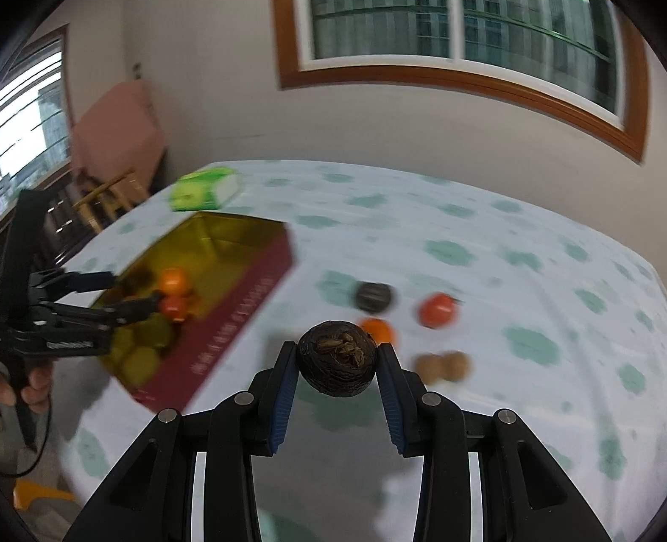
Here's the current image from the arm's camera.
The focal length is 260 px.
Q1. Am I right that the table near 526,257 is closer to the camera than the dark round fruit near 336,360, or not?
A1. no

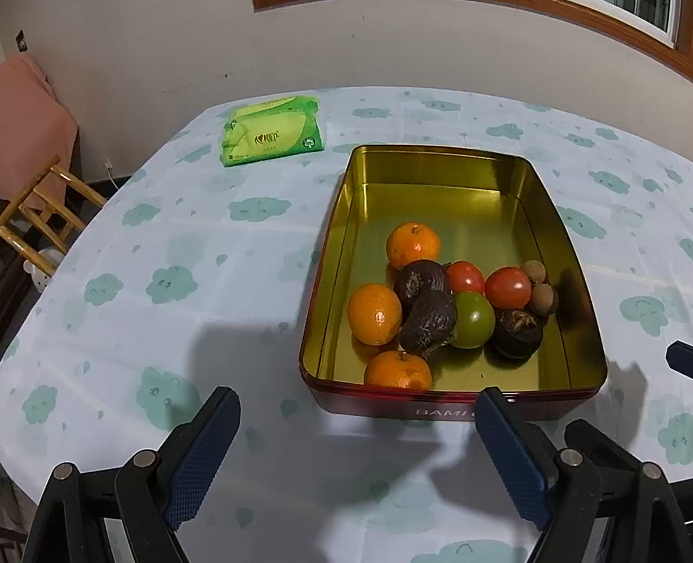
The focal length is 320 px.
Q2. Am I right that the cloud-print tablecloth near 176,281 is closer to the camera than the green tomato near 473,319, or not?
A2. no

